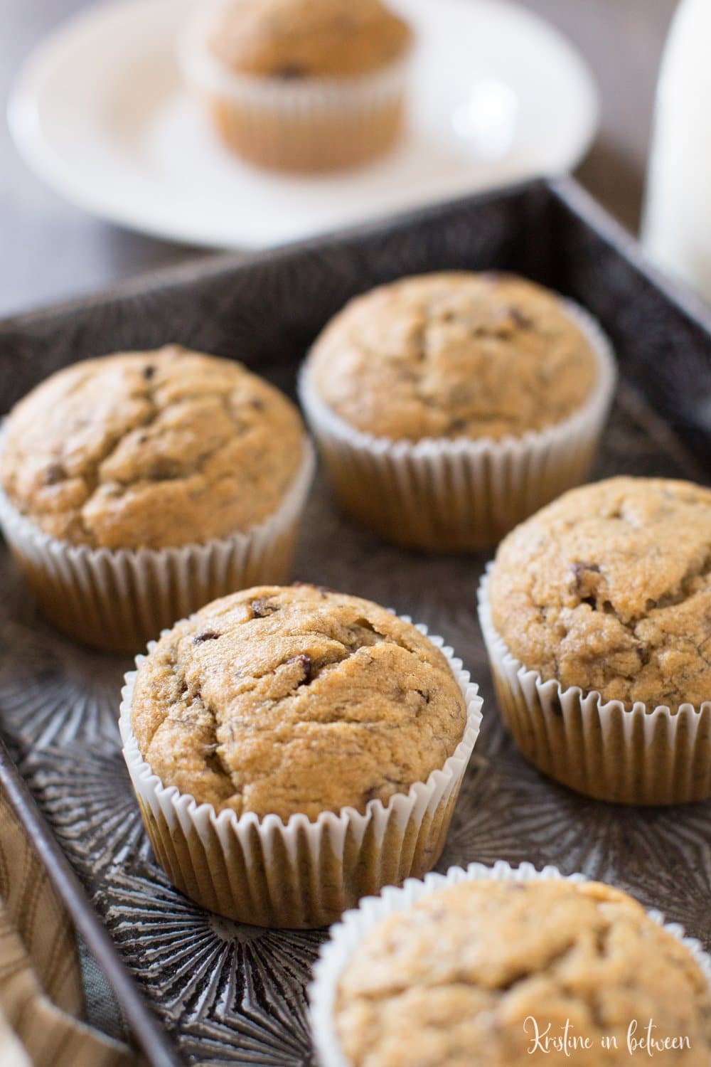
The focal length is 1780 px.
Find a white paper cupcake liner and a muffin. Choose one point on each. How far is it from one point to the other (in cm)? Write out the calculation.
White paper cupcake liner: at (298, 846), depth ≈ 34.1 cm
Muffin: at (296, 751), depth ≈ 34.0 cm
Difference across the image ≈ 1.8 cm
Depth difference = 34.1 - 34.0 = 0.1 cm
Straight-line distance = sqrt(difference across the image^2 + depth difference^2) = sqrt(1.8^2 + 0.1^2) = 1.8 cm
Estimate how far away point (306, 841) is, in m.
0.340
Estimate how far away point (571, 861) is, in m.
0.379
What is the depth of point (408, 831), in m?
0.352
